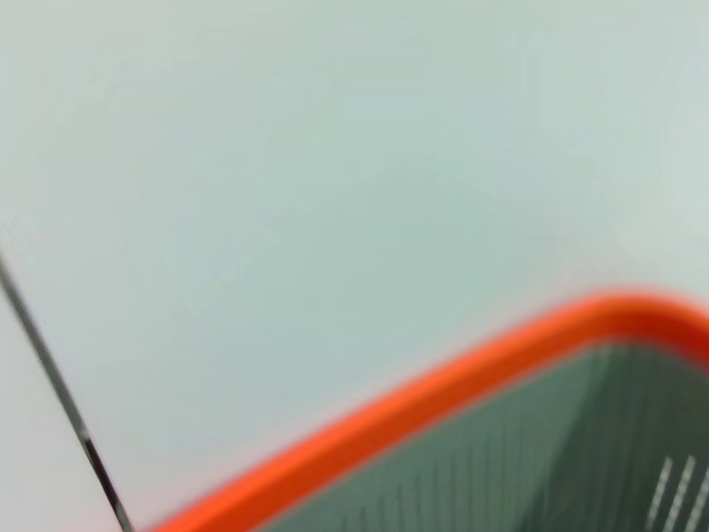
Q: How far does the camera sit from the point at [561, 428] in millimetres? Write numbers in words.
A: Three hundred eighty-one millimetres.
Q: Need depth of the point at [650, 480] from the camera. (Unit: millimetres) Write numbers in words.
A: Three hundred ninety-eight millimetres.
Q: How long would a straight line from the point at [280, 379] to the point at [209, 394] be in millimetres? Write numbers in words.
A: Twenty-nine millimetres.
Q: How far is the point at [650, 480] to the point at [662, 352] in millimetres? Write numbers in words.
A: Ninety millimetres.
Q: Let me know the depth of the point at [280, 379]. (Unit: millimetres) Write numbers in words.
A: Two hundred seventy-nine millimetres.
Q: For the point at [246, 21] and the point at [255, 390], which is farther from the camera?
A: The point at [255, 390].
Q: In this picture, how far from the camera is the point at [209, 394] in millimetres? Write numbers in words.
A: Two hundred sixty-four millimetres.
